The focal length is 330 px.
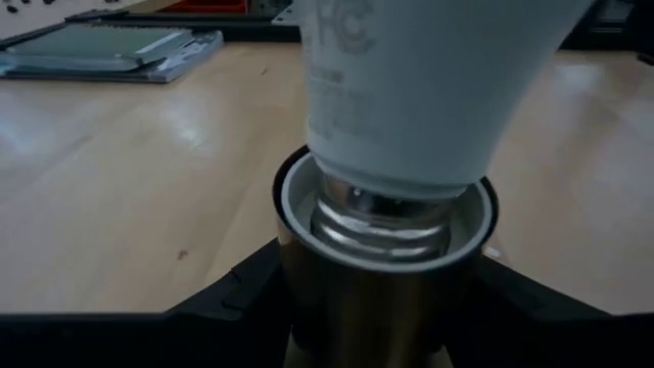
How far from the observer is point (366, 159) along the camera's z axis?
0.190ft

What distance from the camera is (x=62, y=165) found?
0.695 ft

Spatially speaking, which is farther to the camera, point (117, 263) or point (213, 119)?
point (213, 119)

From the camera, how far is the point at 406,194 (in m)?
0.060

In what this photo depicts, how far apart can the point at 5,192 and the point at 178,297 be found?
0.472 feet

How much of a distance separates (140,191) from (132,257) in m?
0.051

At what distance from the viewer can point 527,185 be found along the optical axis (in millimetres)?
189

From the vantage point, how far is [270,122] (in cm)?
25.7

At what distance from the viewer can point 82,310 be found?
12.9cm

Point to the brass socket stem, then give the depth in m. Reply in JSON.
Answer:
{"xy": [373, 308], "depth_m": 0.066}

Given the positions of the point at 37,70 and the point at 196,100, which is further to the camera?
the point at 37,70

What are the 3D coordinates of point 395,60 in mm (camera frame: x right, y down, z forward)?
(9, -18, 47)

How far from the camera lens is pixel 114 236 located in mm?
161

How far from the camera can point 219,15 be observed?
1.529ft

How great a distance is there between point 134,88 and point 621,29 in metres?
0.540

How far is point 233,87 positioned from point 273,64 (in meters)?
0.071

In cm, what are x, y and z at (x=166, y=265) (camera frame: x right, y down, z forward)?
(-7.3, 3.5, 14.7)
